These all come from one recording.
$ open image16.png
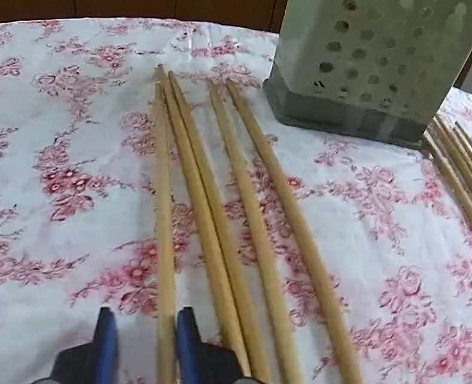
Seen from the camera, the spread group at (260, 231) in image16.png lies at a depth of 6.5 in.
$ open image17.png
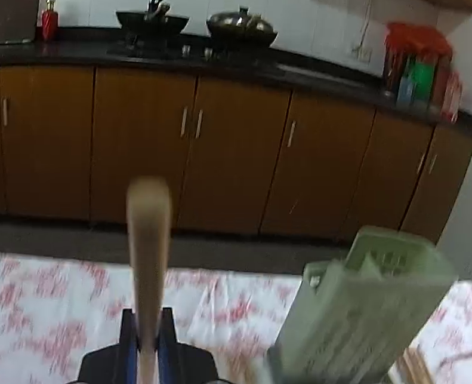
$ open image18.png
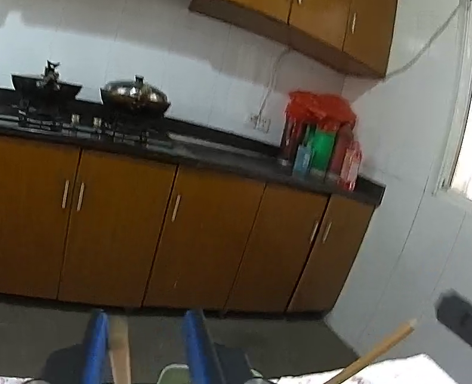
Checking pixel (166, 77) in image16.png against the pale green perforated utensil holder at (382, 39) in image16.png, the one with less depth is the pale green perforated utensil holder at (382, 39) in image16.png.
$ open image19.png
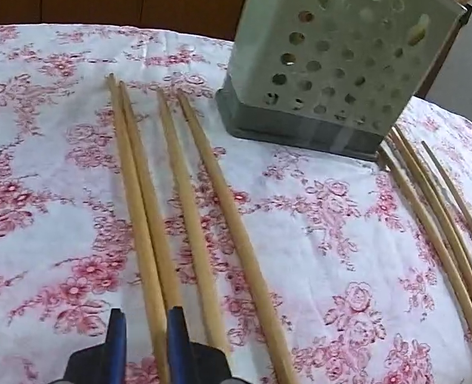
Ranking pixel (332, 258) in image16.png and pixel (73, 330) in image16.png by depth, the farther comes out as pixel (332, 258) in image16.png.
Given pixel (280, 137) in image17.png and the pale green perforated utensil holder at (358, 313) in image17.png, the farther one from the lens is pixel (280, 137) in image17.png.
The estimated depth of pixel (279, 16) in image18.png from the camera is 64.8 in.
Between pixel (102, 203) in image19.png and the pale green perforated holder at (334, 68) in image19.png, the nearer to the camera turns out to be pixel (102, 203) in image19.png.
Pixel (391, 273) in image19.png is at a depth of 7.8 in.
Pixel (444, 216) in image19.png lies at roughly 10.2 in from the camera.
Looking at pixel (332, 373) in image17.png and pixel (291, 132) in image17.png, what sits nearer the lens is pixel (332, 373) in image17.png.
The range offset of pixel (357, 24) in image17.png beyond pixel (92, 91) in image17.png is 25.7 in.
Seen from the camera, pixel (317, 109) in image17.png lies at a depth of 58.5 in.
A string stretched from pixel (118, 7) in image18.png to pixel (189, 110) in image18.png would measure 26.8 in.
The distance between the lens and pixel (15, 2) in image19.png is 41.2 in.
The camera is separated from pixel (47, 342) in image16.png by 4.3 in.
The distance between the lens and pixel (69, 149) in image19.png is 7.2 in.
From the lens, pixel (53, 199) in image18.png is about 49.1 in away.
